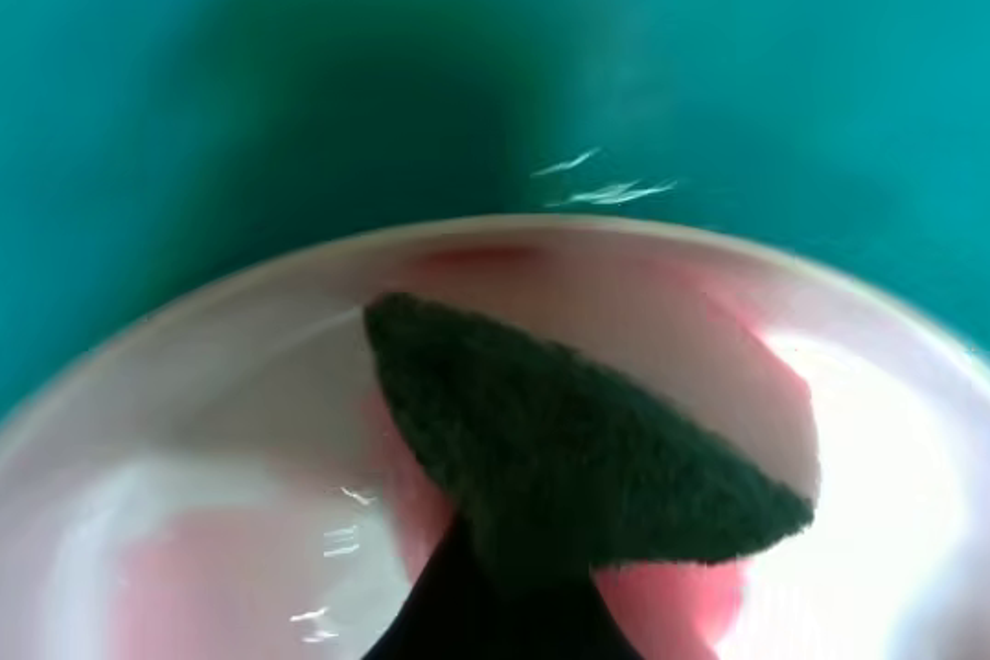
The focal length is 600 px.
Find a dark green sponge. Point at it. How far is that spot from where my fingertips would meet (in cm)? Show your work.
Where the fingertips would meet: at (496, 542), depth ~ 9.5 cm
Dark green sponge: at (593, 484), depth ~ 8.2 cm
Ahead = object depth - fingertip depth = 8.2 - 9.5 = -1.3 cm
Right of the fingertips ~ 1.3 cm
Down from the fingertips ~ -1.3 cm
Distance = sqrt(ahead**2 + right**2 + down**2) = sqrt((-1.3)**2 + 1.3**2 + (-1.3)**2) = 2.3 cm
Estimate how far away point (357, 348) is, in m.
0.090
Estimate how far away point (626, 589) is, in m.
0.096
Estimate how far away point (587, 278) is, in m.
0.087
